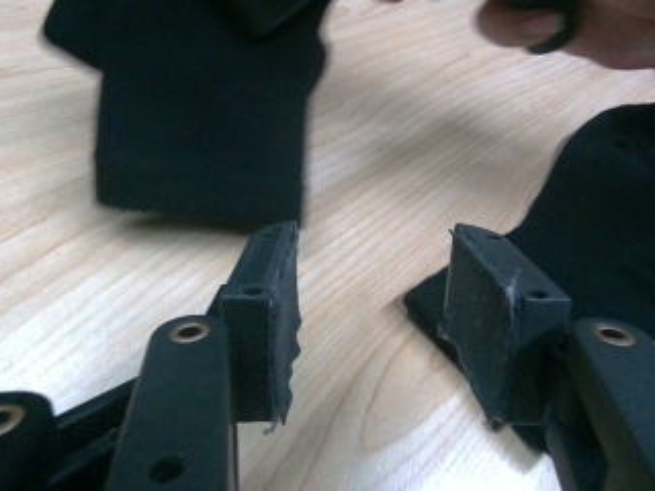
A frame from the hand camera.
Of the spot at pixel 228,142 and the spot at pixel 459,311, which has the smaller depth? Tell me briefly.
That's the spot at pixel 459,311.
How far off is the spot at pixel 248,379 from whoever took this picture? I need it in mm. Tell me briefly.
It's roughly 78 mm from the lens.
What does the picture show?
A black two-jawed gripper is open over a light wood-grain surface with dark pieces of fabric-like material on it, and part of a hand is visible at the top.
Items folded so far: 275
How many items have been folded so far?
275 items have been folded so far.
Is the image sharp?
Not entirely; the dark item at the upper left is blurry.
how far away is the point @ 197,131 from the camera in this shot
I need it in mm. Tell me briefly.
That's 153 mm.
